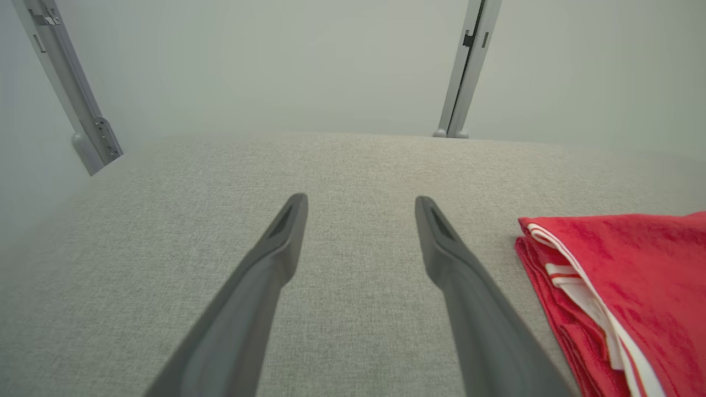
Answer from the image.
The camera sees point (434,258) at a depth of 8.4 cm.
Depth comparison of point (279,20) and point (407,259): the farther is point (279,20).
In this image, the depth of point (610,329) is roughly 16.1 cm.
From the lens, point (261,224) is about 24.5 cm away.
Point (504,21) is at a depth of 63.5 cm.
Point (345,194) has a depth from the camera of 28.4 cm.
